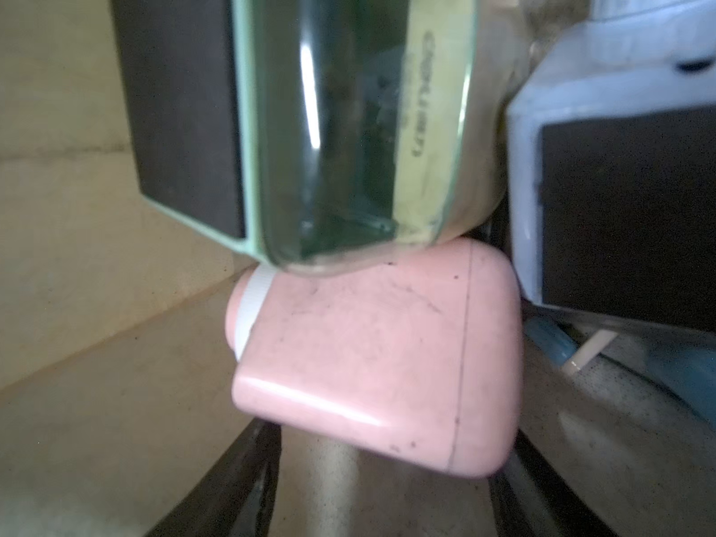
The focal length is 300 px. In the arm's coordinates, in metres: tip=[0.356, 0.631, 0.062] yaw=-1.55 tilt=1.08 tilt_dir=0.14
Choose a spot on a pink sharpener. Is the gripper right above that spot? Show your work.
Pink sharpener: pixel (370, 363)
Where the gripper would land: (387, 434)
Gap right in the image ~ 0.003 m
Gap up in the image ~ 0.009 m
Image right, in the arm's axes = (cos(yaw), sin(yaw)) = (cos(-1.55), sin(-1.55)) = (0.021, -1.000)
Image up, in the arm's axes = (-sin(yaw), cos(yaw)) = (1.000, 0.021)
Move = gap right * image right + gap up * image up = 0.003 * (0.021, -1.000) + 0.009 * (1.000, 0.021) = (0.009, -0.003) m
Target = tip + move = (0.356, 0.631) + (0.009, -0.003) = (0.365, 0.628) m
Length of the move = sqrt(0.009**2 + (-0.003)**2) = 0.009 m
Lined up (within 0.02 m)? 0.009 < 0.02, so yes
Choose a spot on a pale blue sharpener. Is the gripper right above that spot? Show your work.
Pale blue sharpener: pixel (658, 209)
Where the gripper would land: (387, 434)
Gap right in the image ~ 0.062 m
Gap up in the image ~ 0.026 m
Image right, in the arm's axes = (cos(yaw), sin(yaw)) = (cos(-1.55), sin(-1.55)) = (0.021, -1.000)
Image up, in the arm's axes = (-sin(yaw), cos(yaw)) = (1.000, 0.021)
Move = gap right * image right + gap up * image up = 0.062 * (0.021, -1.000) + 0.026 * (1.000, 0.021) = (0.027, -0.061) m
Target = tip + move = (0.356, 0.631) + (0.027, -0.061) = (0.383, 0.570) m
Length of the move = sqrt(0.027**2 + (-0.061)**2) = 0.067 m
Lined up (within 0.02 m)? 0.067 >= 0.02, so no
